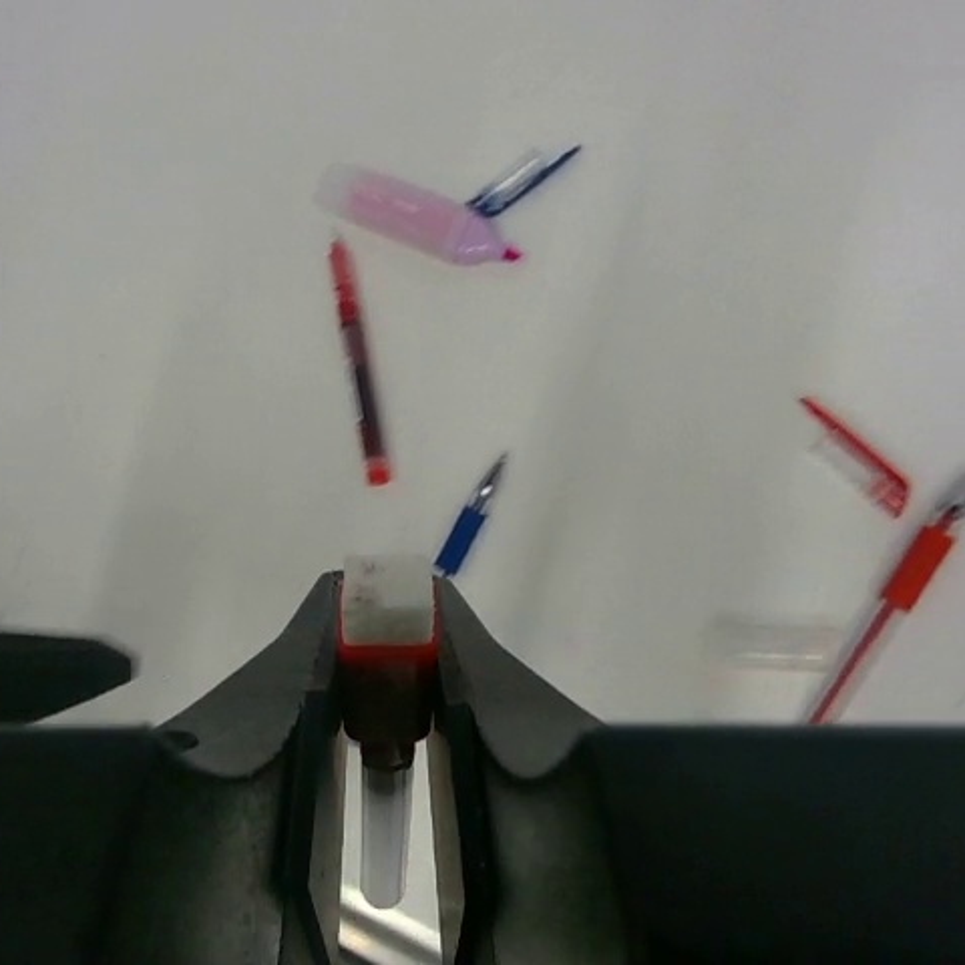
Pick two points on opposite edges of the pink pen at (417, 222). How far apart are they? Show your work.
True size: about 2.4 cm
Edges: (409, 243), (431, 191)
Size in the image = sqrt((431 - 409)^2 + (243 - 191)^2) = 56 px
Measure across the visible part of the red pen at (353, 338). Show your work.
True size: about 11.8 cm
Edges: (335, 240), (380, 485)
Size in the image = sqrt((380 - 335)^2 + (485 - 240)^2) = 249 px
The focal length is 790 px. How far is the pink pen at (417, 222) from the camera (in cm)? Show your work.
Depth = focal length * true size / size in the image = 790 * 2.4 / 56 = 33.9 cm
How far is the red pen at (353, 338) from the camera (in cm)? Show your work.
Depth = focal length * true size / size in the image = 790 * 11.8 / 249 = 37.4 cm
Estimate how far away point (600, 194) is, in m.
0.322
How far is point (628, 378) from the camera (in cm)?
31.1
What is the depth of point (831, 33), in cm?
29.3
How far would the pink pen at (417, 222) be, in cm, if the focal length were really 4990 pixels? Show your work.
Depth = focal length * true size / size in the image = 4990 * 2.4 / 56 = 213.9 cm
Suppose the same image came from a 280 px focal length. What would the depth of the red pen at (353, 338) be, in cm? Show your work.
Depth = focal length * true size / size in the image = 280 * 11.8 / 249 = 13.3 cm
